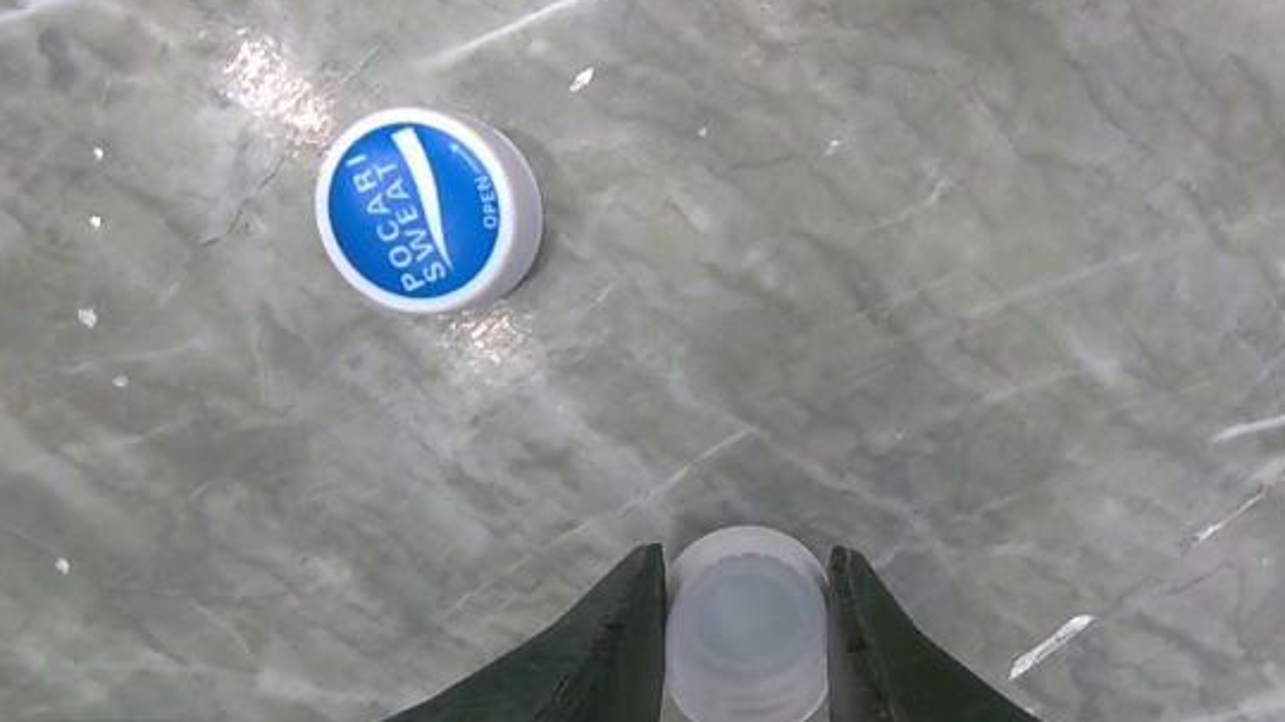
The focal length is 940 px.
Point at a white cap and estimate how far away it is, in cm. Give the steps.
Pixel: (430, 201)
Edge pixels: (315, 210), (542, 210)
Apparent span = 542 - 315 = 227 px
Real span ≈ 3.2 cm
Depth = focal length * real span / apparent span = 940 * 3.2 / 227 = 13.3 cm
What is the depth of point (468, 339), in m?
0.154
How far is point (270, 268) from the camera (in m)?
0.150
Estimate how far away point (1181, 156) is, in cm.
14.9
